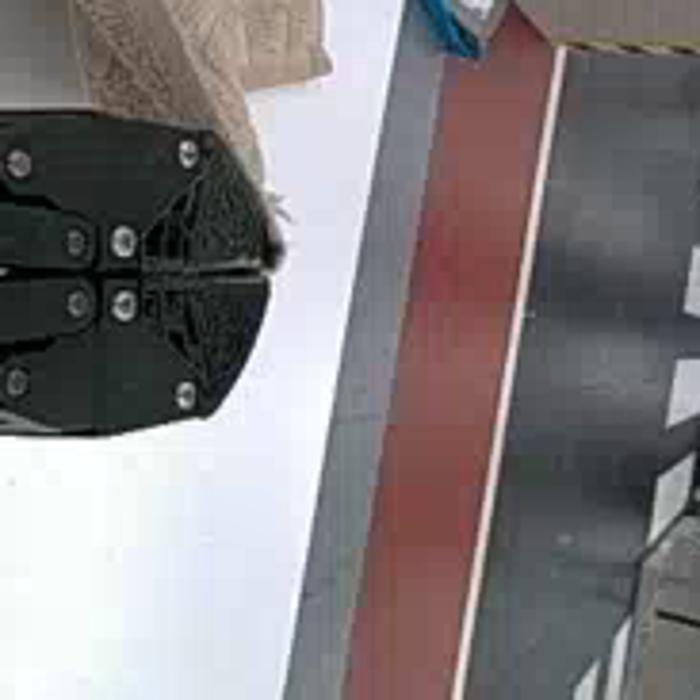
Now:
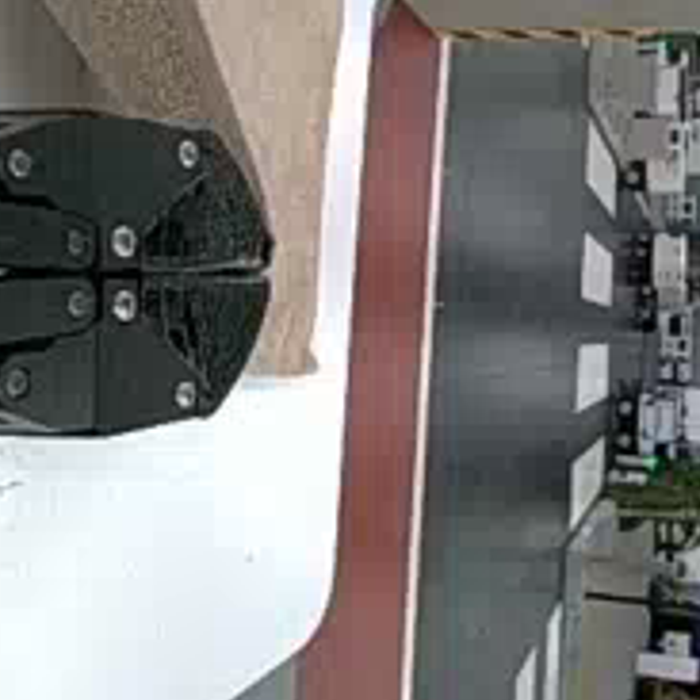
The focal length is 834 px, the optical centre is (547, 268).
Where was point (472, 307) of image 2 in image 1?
[568, 308]
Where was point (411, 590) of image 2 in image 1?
[473, 594]
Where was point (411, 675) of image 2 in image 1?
[464, 676]
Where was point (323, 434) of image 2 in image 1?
[282, 551]
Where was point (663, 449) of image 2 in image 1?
out of view
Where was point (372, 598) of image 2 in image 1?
[432, 598]
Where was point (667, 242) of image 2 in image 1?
out of view
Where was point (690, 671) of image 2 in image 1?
out of view
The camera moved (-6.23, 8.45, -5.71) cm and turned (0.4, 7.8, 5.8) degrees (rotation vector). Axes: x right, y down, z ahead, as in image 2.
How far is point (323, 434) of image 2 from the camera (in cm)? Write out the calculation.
Match in image 1: (282, 551)
Lens distortion: small
Without the rotation = (282, 551) rotated by (-0.4, -7.8, -5.8) degrees = (183, 605)
Parallax in y = 605 - 434 = 171 px
Pixels from centre = 605 - 268 = 337 px
Depth = (focal length · move down - pixels from centre · move ahead) / parallax = (834 · 8.45 - 337 · (-5.71)) / 171 = (7047.3 - (-1924.27)) / 171 = 8971.57 / 171 = 52.5 cm
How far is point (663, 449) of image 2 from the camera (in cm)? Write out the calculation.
Match in image 1: out of view, so can't triangulate
Depth by eye ≈ 964.0 cm
